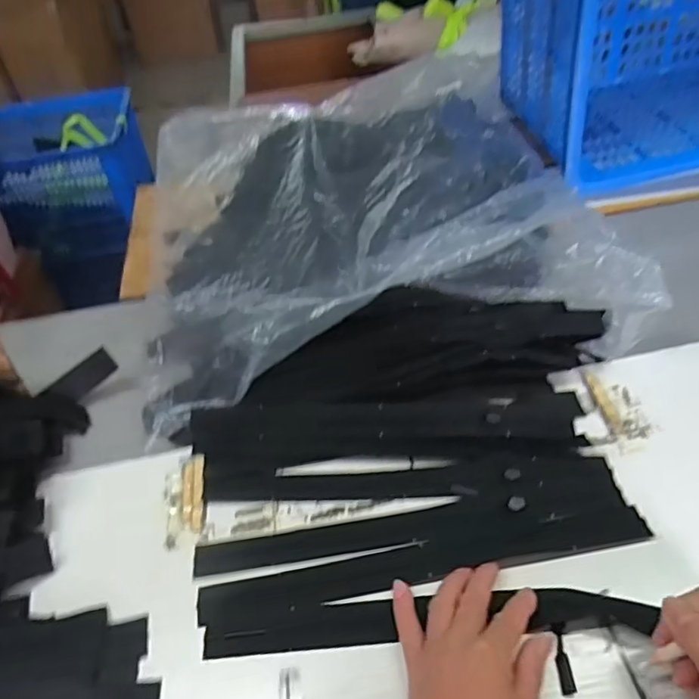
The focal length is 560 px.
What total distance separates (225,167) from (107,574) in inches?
20.89

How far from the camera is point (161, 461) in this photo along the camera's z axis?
1.721 feet

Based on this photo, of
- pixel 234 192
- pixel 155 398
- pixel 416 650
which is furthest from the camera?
pixel 234 192

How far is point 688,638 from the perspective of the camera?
32.4 cm

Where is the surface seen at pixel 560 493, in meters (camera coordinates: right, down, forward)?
(0.175, 0.119, 0.463)

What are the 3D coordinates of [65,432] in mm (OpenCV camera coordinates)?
(-283, 82, 556)

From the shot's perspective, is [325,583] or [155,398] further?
[155,398]

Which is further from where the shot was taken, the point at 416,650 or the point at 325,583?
the point at 325,583

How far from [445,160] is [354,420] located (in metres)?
0.310

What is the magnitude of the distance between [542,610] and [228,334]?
0.345 metres

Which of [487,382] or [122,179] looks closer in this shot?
[487,382]

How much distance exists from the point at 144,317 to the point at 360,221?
0.269 m

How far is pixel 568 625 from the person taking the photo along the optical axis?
1.290 ft

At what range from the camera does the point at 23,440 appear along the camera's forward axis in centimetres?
51.8

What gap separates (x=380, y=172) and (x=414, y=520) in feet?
1.327

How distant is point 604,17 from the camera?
89.9cm

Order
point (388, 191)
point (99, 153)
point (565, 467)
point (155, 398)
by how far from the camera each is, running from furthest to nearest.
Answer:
point (99, 153) → point (388, 191) → point (155, 398) → point (565, 467)

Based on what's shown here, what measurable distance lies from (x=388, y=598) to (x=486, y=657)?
9.7 cm

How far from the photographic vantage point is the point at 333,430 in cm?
52.9

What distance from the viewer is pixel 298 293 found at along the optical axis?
541 mm

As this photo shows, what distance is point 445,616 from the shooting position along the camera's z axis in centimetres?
37.3

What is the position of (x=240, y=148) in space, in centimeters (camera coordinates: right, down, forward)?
(-15.2, -27.8, 77.5)

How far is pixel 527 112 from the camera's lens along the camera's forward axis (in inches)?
34.46
